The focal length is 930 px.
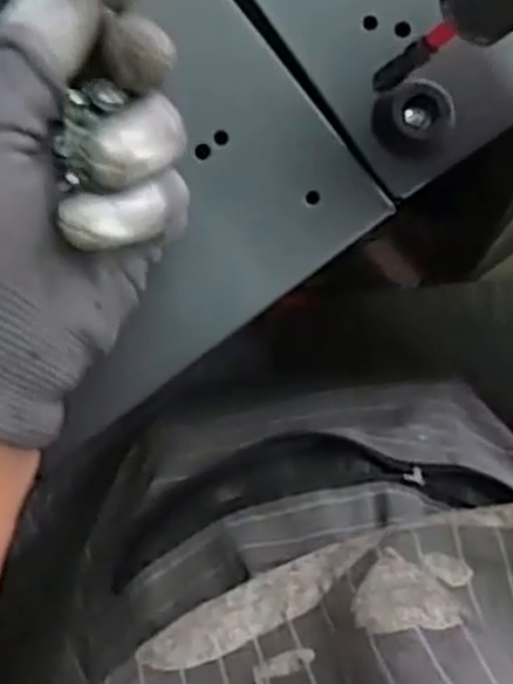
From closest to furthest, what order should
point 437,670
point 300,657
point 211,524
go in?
point 437,670 → point 300,657 → point 211,524

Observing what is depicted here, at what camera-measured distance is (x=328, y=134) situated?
0.310m

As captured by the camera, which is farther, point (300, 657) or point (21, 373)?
point (300, 657)

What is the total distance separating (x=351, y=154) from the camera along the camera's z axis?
0.311 m

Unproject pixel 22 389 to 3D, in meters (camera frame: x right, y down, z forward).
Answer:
(-0.061, 0.012, 0.240)

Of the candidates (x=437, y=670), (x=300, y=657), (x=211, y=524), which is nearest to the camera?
(x=437, y=670)

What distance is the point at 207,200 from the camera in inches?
12.30

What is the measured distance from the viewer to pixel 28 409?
242 mm

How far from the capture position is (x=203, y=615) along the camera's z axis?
29.3 cm

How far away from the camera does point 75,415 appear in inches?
12.14

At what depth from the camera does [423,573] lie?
0.262 metres

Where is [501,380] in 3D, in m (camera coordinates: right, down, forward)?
(0.124, 0.018, 0.501)

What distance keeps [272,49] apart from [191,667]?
19.4cm

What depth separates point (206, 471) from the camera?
0.400 meters

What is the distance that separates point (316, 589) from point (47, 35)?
176 mm

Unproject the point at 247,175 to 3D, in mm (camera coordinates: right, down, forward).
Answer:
(-3, -56, 311)

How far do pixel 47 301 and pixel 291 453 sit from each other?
7.17 inches

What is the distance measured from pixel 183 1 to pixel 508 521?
0.192m

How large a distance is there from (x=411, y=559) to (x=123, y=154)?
0.446 ft

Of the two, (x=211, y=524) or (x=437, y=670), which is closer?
(x=437, y=670)

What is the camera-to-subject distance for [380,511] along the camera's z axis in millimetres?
361

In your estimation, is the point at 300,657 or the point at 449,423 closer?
the point at 300,657
